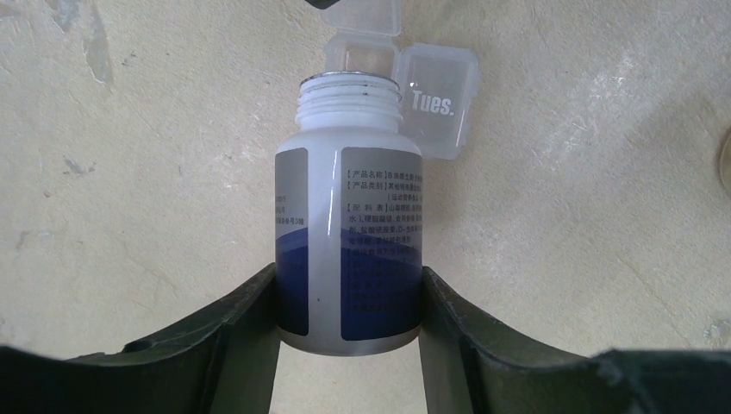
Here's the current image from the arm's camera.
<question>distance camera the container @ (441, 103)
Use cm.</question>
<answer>15.9 centimeters.</answer>
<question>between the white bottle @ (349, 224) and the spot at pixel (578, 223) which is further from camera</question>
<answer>The spot at pixel (578, 223).</answer>
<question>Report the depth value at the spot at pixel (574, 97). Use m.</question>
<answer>0.151 meters.</answer>
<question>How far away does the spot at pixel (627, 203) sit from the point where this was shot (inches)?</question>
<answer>6.4 inches.</answer>
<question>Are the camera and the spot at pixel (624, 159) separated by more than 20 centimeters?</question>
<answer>No.</answer>
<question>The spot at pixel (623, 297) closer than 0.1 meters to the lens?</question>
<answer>No.</answer>
